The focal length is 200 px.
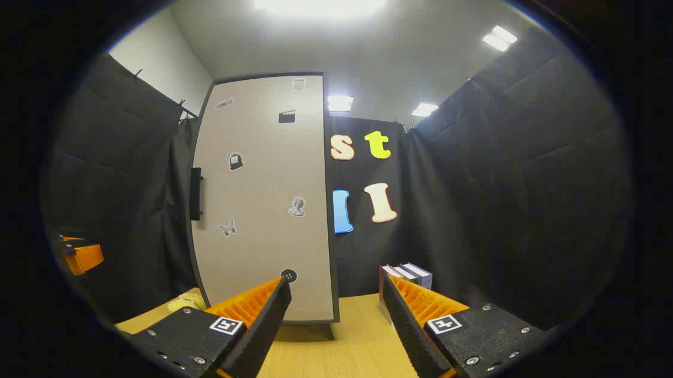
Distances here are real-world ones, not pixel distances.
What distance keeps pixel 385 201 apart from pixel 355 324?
887 millimetres

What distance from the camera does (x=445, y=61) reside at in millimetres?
1744

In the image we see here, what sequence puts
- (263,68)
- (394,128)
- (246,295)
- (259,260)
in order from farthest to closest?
(263,68)
(394,128)
(259,260)
(246,295)

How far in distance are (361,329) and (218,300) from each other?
0.445 metres

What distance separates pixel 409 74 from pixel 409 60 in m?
0.280

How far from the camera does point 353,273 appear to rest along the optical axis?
44.41 inches

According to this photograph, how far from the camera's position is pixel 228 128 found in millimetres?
427

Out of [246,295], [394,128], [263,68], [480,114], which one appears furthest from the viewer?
[263,68]

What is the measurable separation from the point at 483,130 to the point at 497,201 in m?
0.401

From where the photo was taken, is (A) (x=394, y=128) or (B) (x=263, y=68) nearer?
(A) (x=394, y=128)

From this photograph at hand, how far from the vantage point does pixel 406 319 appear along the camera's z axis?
8.0 cm

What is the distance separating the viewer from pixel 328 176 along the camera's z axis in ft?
1.395

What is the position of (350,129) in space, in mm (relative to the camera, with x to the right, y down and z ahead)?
(108, -527, 1431)

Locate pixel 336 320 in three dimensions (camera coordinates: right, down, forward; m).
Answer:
(0.000, 0.365, 0.368)

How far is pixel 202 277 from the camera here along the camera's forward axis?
35.2 cm

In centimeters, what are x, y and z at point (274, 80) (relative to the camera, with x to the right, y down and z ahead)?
(-18.3, -36.4, 46.3)

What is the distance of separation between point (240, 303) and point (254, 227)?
33.2cm

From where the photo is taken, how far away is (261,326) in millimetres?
73

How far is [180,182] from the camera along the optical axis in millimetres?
965

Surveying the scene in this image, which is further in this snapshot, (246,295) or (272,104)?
(272,104)

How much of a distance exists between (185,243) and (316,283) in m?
1.059

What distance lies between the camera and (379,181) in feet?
4.350

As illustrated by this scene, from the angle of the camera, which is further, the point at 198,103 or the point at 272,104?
the point at 198,103
